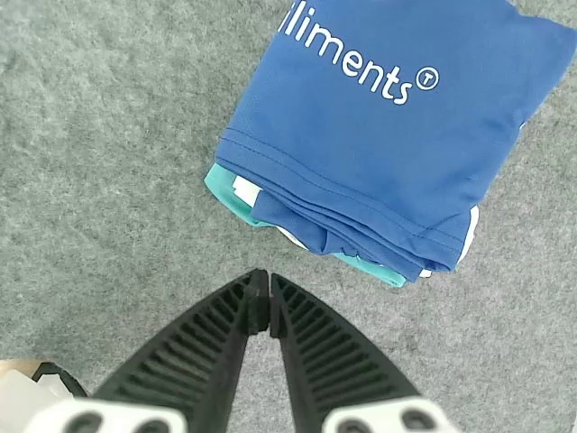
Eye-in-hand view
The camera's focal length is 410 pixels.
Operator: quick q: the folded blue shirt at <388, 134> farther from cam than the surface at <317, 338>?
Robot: yep
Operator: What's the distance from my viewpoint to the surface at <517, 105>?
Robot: about 9.0 in
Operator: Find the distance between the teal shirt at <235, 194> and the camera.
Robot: about 9.5 in
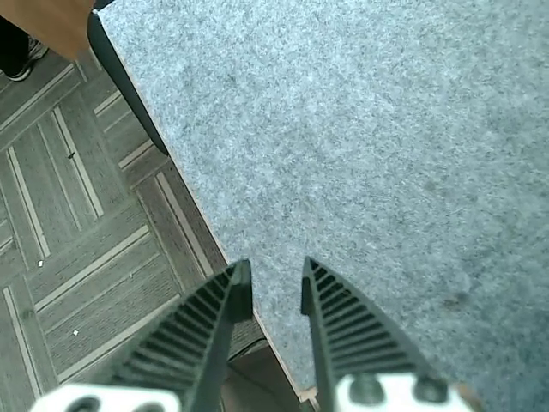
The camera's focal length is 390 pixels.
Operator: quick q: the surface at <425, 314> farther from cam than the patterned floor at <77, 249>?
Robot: nope
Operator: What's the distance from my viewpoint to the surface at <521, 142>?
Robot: about 9.6 in
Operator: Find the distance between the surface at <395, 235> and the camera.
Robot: about 10.2 in
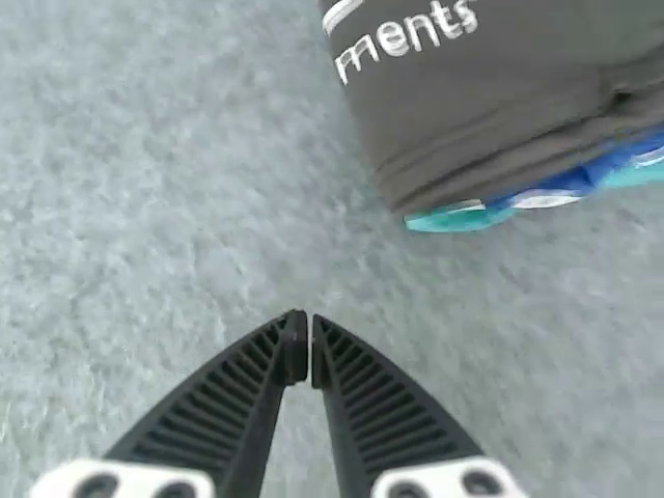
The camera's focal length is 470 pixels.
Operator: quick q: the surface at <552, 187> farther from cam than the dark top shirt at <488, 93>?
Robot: yep
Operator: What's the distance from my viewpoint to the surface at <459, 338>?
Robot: about 9.9 in
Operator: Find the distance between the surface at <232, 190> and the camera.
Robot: about 10.6 in
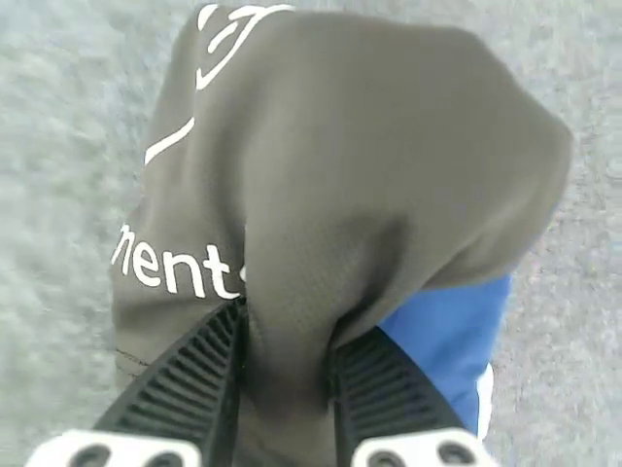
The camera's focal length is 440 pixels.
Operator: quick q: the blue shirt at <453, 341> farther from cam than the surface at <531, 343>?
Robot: nope
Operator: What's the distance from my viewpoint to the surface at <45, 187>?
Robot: about 8.9 in
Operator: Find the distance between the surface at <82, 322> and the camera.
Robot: about 9.1 in
